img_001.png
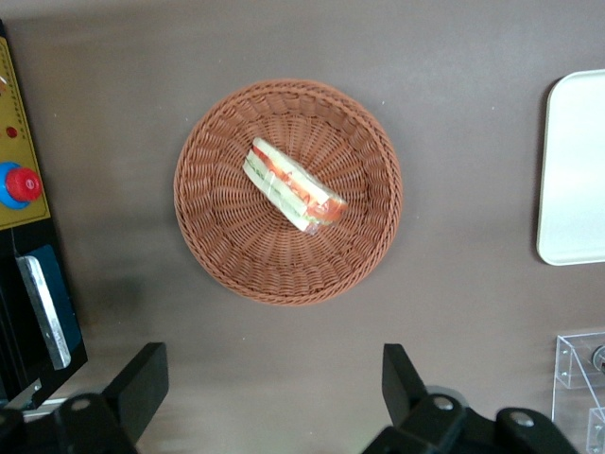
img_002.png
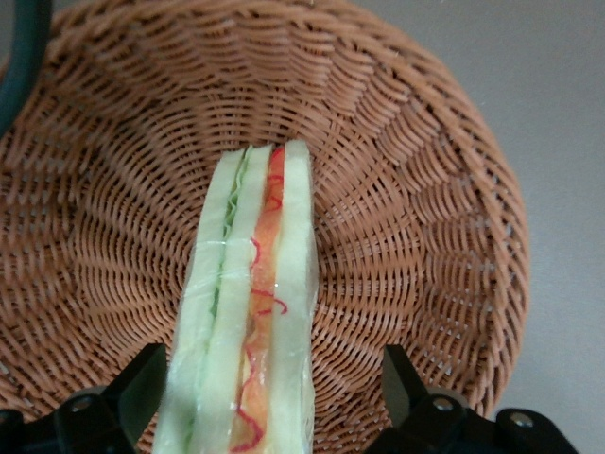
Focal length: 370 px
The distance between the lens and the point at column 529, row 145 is 21.0 centimetres.
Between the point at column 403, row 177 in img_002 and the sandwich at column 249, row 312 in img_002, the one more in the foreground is the sandwich at column 249, row 312 in img_002.
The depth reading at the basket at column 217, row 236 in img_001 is 52.5 centimetres.
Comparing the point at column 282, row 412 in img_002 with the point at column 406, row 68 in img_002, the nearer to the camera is the point at column 282, row 412 in img_002.
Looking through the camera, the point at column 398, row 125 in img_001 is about 50.0 centimetres away.
